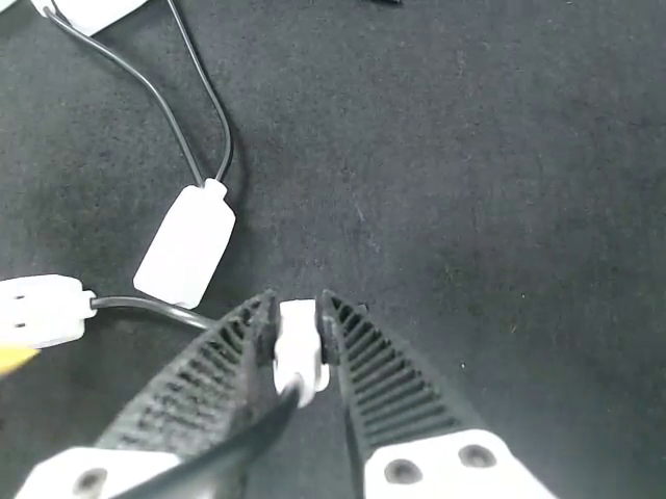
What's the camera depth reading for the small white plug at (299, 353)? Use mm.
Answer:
117 mm.
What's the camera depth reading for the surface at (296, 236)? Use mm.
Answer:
221 mm.
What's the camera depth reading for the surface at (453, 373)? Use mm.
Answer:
206 mm.
